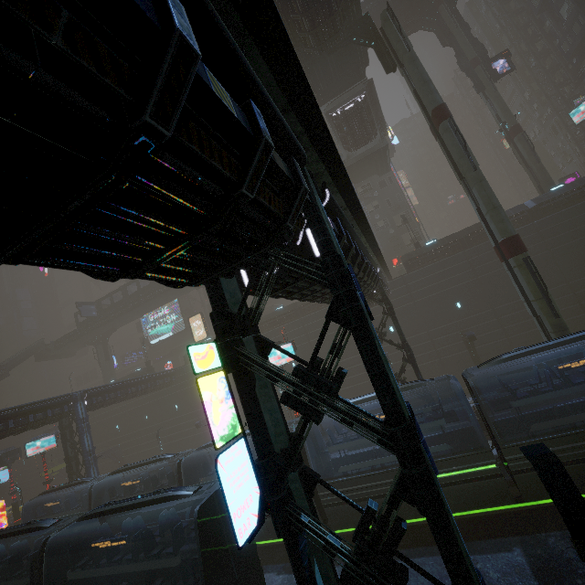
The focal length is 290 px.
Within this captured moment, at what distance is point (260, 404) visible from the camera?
591cm

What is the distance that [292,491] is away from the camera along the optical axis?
18.6ft

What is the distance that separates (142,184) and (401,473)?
5326 mm

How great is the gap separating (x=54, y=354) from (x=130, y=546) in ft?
180

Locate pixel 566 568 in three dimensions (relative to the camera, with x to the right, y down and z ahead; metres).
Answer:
(8.91, 8.97, 9.52)

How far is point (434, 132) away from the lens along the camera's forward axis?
18.8m

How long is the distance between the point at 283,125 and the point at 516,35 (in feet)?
232

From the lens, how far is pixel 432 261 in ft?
98.3

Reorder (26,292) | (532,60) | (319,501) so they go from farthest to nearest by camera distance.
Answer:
(26,292), (532,60), (319,501)

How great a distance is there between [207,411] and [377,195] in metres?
41.9

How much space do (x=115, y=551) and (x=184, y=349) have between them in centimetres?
4569

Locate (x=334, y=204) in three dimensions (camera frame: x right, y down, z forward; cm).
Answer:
(106, -224, 742)

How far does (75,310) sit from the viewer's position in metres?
71.2

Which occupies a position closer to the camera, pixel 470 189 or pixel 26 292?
pixel 470 189

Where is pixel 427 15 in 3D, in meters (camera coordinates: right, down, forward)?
(15.69, -32.17, 34.03)

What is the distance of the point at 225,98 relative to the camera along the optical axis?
287 centimetres

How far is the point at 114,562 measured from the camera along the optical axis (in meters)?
10.7

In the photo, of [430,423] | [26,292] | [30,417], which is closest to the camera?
[430,423]

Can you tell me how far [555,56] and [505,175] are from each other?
108 feet

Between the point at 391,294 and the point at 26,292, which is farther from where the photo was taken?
the point at 26,292

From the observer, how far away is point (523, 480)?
11.5 metres

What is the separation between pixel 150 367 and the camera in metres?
44.1

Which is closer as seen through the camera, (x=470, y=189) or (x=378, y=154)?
(x=470, y=189)
